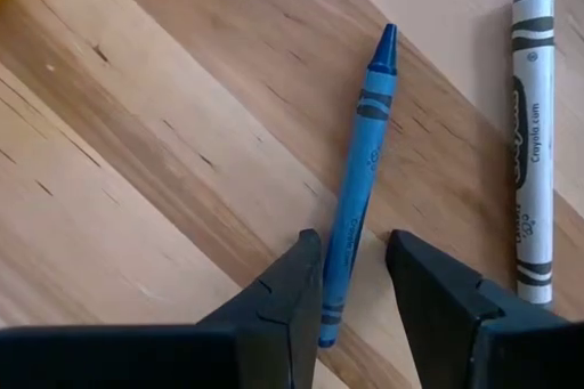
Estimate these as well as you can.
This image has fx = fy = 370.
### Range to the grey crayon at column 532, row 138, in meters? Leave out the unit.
0.084

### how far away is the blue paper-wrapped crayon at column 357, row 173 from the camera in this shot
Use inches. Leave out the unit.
3.6

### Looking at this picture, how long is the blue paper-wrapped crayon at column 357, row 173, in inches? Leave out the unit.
3.4

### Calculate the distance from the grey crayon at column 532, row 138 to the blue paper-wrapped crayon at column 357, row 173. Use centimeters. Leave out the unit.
4.1

